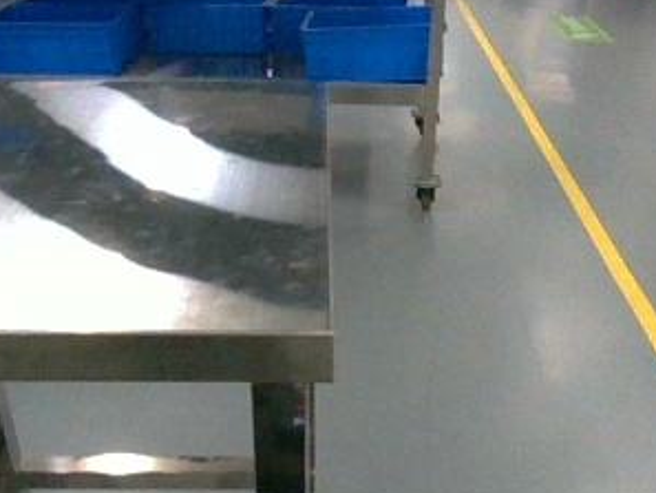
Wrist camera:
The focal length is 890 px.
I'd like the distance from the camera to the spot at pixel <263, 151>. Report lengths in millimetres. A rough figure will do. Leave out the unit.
892
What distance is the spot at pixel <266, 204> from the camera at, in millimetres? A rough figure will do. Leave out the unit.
759
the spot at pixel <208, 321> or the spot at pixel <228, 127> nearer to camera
spot at pixel <208, 321>
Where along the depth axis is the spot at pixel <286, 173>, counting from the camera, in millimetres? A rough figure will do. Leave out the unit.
831
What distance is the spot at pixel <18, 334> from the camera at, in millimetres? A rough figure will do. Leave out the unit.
557
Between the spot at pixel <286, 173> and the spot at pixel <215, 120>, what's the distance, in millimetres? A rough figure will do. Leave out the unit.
192
